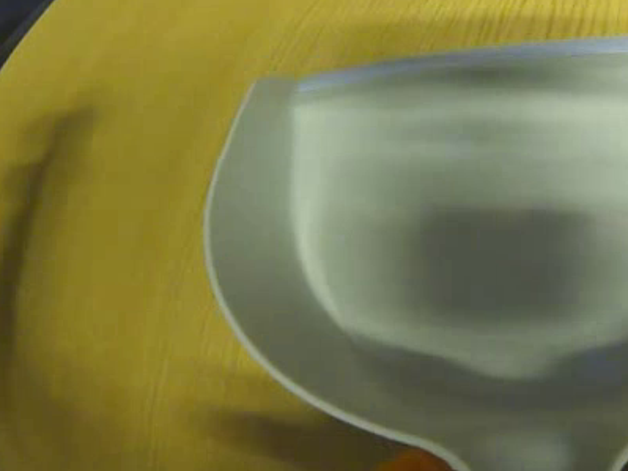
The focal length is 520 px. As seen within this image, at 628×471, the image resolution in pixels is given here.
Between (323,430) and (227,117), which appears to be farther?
(227,117)

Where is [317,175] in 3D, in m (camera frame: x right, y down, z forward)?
(0.001, -0.026, 0.196)

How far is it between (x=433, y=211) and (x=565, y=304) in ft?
0.189

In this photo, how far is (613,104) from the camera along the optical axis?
144 mm

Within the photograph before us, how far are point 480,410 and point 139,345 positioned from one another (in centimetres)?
15.7

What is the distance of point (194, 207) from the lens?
232 mm

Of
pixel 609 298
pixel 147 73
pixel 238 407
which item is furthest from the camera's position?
pixel 147 73

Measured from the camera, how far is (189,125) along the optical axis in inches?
10.19

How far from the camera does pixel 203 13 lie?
306 millimetres

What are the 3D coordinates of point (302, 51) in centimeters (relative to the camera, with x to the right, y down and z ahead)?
(-1.2, -10.3, 24.4)

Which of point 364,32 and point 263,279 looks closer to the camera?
point 263,279

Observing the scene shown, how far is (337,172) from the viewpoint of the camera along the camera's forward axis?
0.630 ft

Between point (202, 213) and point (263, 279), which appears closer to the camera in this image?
point (263, 279)

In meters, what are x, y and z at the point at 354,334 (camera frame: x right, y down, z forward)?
(0.012, 0.037, 0.167)

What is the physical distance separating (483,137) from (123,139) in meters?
0.216

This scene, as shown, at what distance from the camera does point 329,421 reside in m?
0.165

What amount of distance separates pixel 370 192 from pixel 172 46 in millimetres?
208

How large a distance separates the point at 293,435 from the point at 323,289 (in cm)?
6.1

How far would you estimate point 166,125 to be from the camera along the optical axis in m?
0.269

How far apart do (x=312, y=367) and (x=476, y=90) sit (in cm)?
12.0

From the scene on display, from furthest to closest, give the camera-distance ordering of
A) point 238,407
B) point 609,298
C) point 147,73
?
point 147,73 > point 238,407 > point 609,298

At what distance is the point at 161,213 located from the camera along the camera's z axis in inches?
9.51

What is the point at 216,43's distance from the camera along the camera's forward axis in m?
0.282
